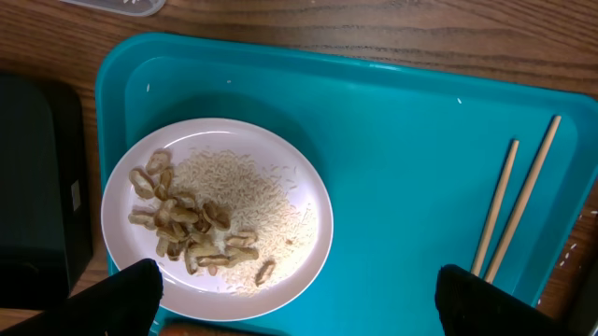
The white plate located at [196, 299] sits 27.9 centimetres from the camera.
Lining up the fingers on the white plate means moving them 9.5 centimetres to the left and 15.9 centimetres down.
